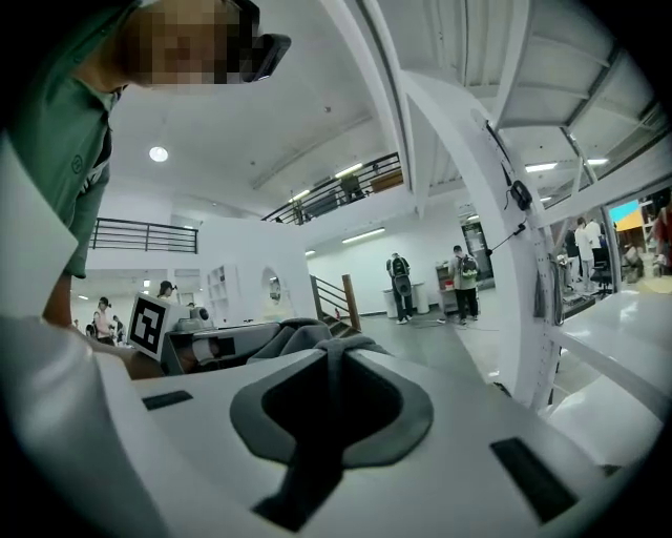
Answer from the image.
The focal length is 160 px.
Q1. Quick one: depth of the hall @ column 463, row 278?
1: 20.8 metres
2: 10.5 metres
3: 2.7 metres
4: 5.3 metres
A1. 3

Q2. Quick one: depth of the spot at pixel column 321, row 252?
1: 5.0 metres
2: 1.3 metres
3: 9.9 metres
4: 2.5 metres
A2. 1

Q3. Quick one: depth of the spot at pixel column 368, row 204?
1: 1.3 metres
2: 5.3 metres
3: 2.0 metres
4: 3.3 metres
A3. 4

Q4. Quick one: depth of the spot at pixel column 258, row 157?
1: 4.5 metres
2: 2.8 metres
3: 7.1 metres
4: 1.8 metres
A4. 1

